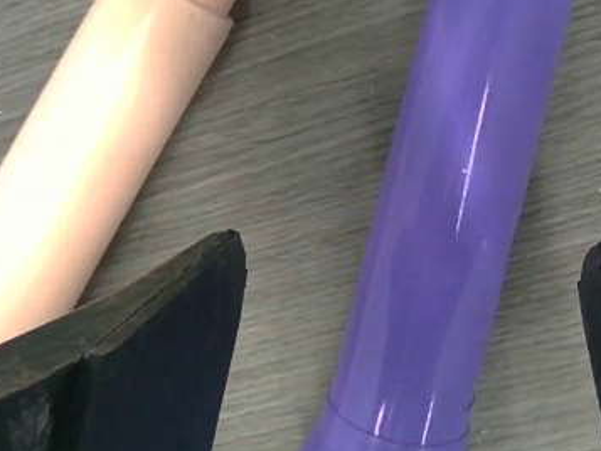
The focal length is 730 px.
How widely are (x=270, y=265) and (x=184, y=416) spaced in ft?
0.29

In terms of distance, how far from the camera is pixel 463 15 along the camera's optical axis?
5.97 inches

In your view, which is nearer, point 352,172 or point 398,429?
point 398,429

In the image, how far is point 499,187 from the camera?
6.10 inches

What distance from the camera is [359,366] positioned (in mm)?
169

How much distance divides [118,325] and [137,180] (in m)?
0.10

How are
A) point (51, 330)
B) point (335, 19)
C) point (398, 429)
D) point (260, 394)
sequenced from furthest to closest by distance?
1. point (260, 394)
2. point (335, 19)
3. point (398, 429)
4. point (51, 330)

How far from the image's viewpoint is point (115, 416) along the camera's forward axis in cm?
9.6

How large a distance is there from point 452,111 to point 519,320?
0.07 m

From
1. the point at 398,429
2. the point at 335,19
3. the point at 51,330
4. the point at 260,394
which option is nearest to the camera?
the point at 51,330

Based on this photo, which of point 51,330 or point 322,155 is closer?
point 51,330

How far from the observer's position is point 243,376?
21.8 centimetres

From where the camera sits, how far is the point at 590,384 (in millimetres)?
187

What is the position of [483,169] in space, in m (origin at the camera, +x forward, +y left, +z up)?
(0.154, -0.040, 0.012)

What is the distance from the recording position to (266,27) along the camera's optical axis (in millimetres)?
195

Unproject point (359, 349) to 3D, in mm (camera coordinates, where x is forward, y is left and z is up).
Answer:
(169, -14, -28)

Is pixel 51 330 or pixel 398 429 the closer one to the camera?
pixel 51 330

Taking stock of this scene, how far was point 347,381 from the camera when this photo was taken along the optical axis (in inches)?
6.76

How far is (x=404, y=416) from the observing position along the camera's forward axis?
0.16 meters

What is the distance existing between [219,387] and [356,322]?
0.04 metres

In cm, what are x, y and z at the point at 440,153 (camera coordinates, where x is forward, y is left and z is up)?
(15.6, -3.1, 1.6)

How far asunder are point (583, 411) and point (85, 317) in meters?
0.14

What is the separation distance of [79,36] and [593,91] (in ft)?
0.42
